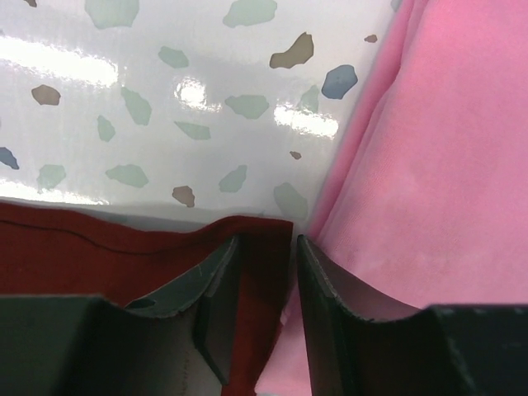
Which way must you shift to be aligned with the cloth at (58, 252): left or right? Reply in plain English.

The lateral correction needed for the cloth at (58, 252) is to the left.

